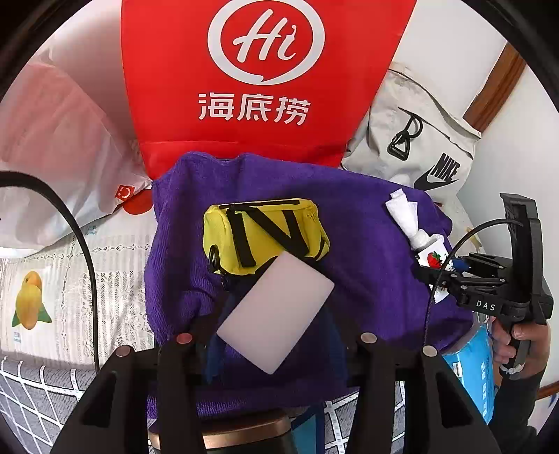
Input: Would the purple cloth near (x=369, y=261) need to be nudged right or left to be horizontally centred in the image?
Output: Left
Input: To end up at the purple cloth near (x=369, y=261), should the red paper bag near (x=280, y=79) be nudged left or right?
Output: Right
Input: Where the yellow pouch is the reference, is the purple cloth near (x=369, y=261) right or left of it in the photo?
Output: Right
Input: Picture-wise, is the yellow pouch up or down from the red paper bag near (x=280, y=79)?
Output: Down
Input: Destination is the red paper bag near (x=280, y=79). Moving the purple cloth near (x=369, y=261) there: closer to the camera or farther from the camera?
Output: Closer
